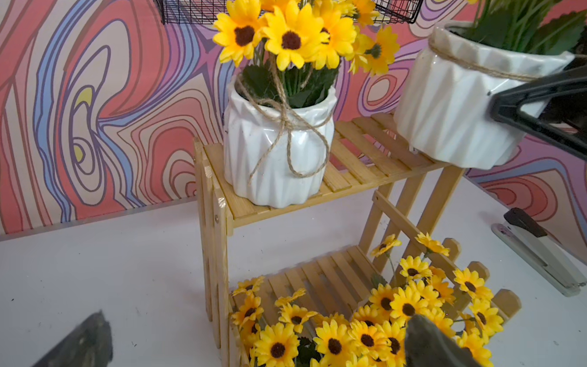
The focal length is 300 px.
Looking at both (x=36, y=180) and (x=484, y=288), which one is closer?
(x=484, y=288)

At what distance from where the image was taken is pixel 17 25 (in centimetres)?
36.3

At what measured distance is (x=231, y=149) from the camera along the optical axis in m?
0.23

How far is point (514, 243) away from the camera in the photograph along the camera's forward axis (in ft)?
2.18

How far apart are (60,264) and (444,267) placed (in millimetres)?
590

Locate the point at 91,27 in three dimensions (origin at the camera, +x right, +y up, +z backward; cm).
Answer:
(-31.5, 22.7, -40.9)

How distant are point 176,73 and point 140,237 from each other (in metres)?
0.30

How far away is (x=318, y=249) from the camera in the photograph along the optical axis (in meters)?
0.58

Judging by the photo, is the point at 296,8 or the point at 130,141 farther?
the point at 130,141

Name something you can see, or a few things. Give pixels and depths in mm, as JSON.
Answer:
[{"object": "stapler", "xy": [538, 256], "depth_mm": 629}]

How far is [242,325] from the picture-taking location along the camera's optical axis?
29.3 cm

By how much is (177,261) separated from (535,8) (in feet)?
1.74

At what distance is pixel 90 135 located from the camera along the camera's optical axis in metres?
0.49

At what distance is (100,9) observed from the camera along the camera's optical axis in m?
0.40

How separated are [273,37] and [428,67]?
0.14m

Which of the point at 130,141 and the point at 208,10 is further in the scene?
the point at 130,141

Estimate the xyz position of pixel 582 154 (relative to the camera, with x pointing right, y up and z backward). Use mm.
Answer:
(188, 20, -225)

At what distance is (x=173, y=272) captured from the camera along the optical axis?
499 mm
